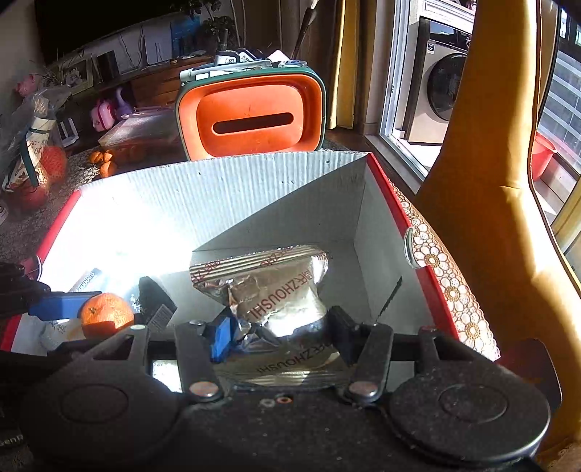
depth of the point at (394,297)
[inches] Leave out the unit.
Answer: 6.7
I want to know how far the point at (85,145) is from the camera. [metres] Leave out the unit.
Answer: 1.330
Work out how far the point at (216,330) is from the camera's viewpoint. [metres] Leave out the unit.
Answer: 0.098
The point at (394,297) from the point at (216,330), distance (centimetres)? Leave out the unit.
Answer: 12.3
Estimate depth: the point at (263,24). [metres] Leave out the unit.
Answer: 1.207
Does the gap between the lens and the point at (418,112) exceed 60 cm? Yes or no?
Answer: yes
